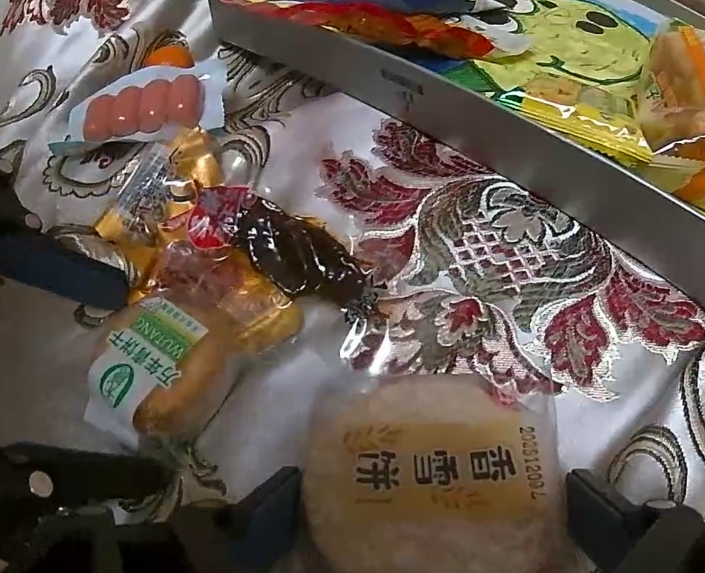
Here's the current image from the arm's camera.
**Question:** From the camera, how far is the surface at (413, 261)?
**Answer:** around 201 mm

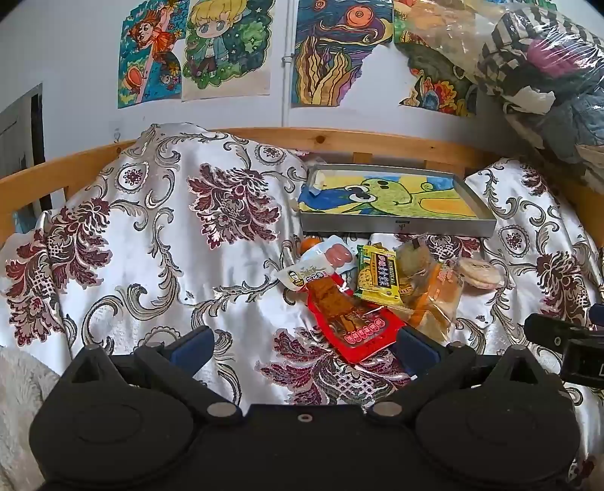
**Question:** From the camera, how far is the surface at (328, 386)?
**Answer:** around 229 mm

